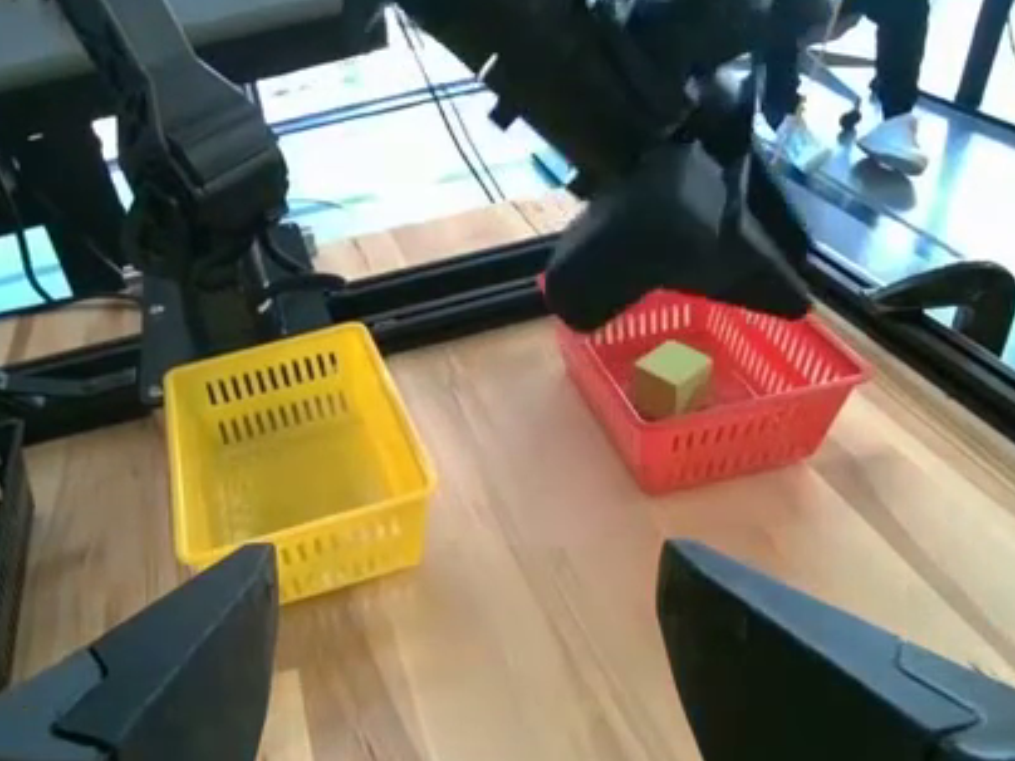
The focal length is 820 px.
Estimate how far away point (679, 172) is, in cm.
25.6
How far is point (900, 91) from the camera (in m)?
2.674
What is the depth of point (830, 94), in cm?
298.2
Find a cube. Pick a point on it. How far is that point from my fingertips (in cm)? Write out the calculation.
Where the fingertips would meet: pixel (480, 573), depth ≈ 10.9 cm
Cube: pixel (672, 372), depth ≈ 42.9 cm
Ahead = object depth - fingertip depth = 42.9 - 10.9 = 32.0 cm
Right of the fingertips ≈ 13.2 cm
Down from the fingertips ≈ -5.1 cm
Straight-line distance = sqrt(ahead^2 + right^2 + down^2) = sqrt(32.0^2 + 13.2^2 + (-5.1)^2) = 35.0 cm
